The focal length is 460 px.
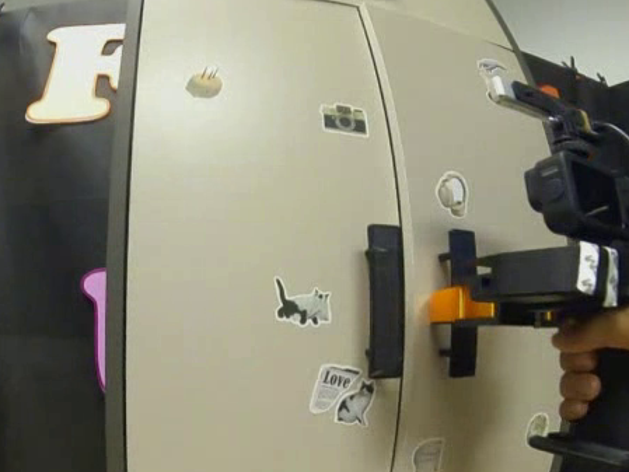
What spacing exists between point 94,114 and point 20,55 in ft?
0.88

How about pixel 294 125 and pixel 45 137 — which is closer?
pixel 294 125

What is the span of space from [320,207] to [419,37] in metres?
0.30

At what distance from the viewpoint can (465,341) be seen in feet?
1.17

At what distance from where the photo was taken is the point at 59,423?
0.61 meters

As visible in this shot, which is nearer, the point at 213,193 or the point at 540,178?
the point at 540,178

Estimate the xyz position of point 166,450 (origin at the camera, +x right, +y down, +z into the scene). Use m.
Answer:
(-0.113, 0.198, 0.310)

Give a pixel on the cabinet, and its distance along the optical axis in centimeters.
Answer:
(296, 273), 37.5 centimeters

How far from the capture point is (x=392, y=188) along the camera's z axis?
422 millimetres

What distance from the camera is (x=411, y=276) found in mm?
407

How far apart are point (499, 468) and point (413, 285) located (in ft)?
0.85

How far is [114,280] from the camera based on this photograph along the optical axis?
32.2cm

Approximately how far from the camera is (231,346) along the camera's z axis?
0.34 m

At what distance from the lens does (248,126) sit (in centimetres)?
39.3

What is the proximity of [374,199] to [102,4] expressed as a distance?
0.82 meters

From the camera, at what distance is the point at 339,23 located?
46.2 centimetres

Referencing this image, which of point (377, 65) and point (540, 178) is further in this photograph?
point (377, 65)

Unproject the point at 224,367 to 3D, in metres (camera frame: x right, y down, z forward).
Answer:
(-0.070, 0.120, 0.340)
